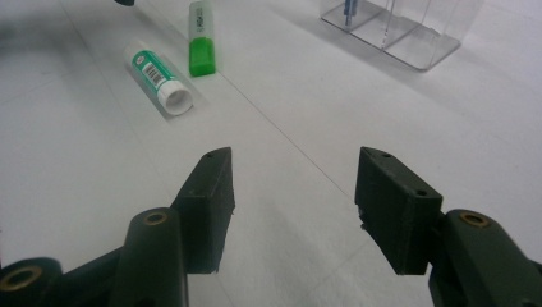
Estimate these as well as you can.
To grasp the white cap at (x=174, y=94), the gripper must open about 0.027 meters.
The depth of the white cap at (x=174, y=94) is 0.219 meters.
